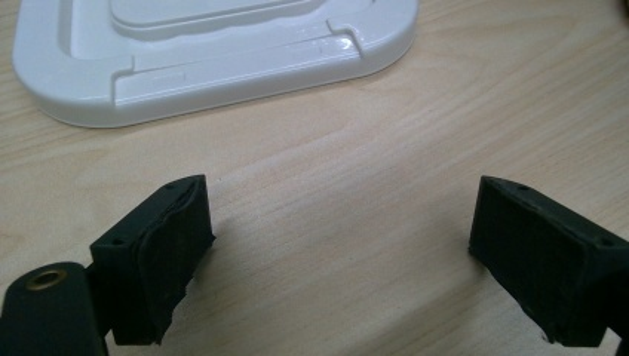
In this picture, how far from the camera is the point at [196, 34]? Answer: Approx. 13.7 cm.
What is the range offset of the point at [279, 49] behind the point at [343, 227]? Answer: Approx. 2.3 cm.
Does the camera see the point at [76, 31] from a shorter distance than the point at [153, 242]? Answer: No.
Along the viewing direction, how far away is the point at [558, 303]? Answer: Approx. 6.3 cm.
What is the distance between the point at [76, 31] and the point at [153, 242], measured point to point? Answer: Approx. 12.9 cm.
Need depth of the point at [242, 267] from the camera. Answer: Approx. 9.9 cm.
